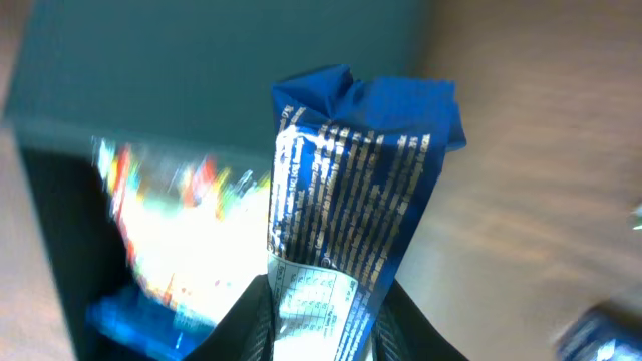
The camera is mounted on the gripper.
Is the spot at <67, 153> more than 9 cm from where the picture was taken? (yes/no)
Yes
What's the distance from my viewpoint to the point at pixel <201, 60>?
14.7 cm
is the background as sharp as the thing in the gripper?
No, the background is much blurrier than the held item.
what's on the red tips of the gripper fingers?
The fingertips are black, not red.
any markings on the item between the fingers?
Yes, it has rows of thin, pale lines running along it.
